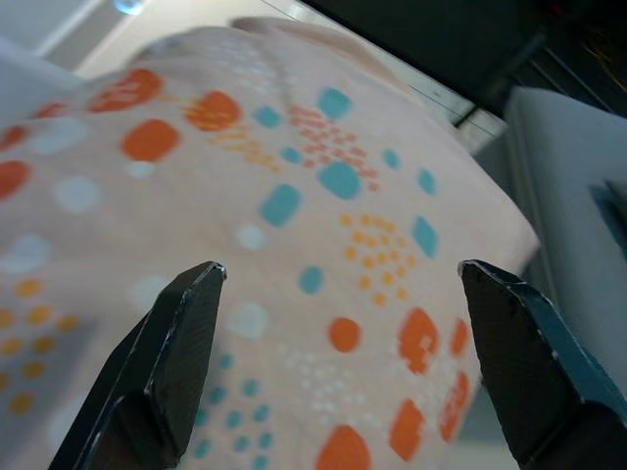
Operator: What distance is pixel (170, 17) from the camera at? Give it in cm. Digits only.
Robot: 87.0
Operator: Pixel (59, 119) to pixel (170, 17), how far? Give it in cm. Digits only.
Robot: 79.0
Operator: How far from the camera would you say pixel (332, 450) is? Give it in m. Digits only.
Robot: 0.196
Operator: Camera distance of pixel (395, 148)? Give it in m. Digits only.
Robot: 0.291
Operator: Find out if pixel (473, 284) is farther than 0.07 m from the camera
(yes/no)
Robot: yes
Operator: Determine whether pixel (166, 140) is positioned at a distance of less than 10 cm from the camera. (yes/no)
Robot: no
